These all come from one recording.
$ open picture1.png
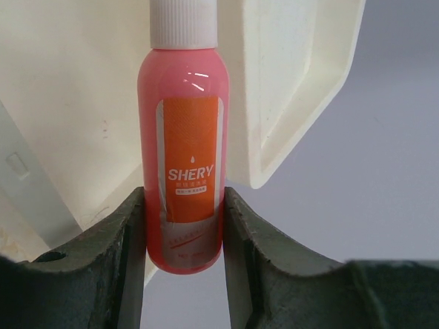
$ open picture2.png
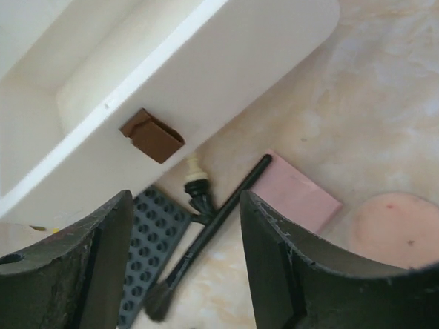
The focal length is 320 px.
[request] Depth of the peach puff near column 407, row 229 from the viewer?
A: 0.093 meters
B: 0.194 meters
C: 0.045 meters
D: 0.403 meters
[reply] B
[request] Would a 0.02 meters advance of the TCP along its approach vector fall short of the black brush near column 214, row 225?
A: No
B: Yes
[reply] B
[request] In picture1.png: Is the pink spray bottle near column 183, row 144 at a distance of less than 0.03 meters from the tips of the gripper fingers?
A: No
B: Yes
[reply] A
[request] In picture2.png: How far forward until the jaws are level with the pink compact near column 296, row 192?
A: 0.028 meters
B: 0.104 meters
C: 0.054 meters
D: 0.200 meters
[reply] C
